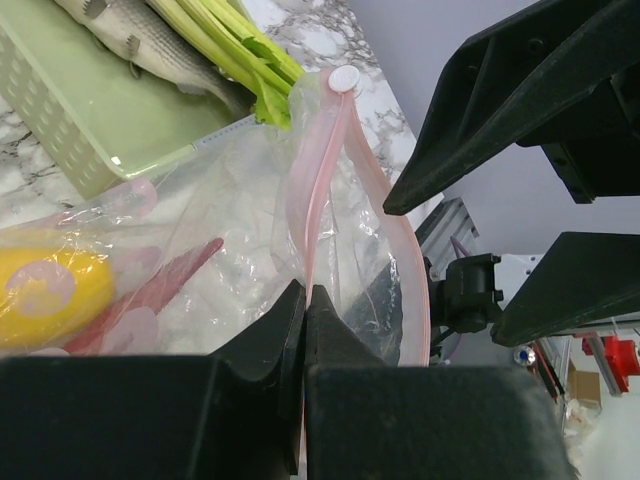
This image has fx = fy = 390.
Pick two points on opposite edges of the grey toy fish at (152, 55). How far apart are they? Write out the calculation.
Actual size ≈ 5.4 cm
Opposite edges: (135, 75), (173, 31)
Size in pixels = √((173 − 135)² + (75 − 31)²) = 58 px
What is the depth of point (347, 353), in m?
0.081
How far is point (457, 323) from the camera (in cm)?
48.2
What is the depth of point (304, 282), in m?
0.137
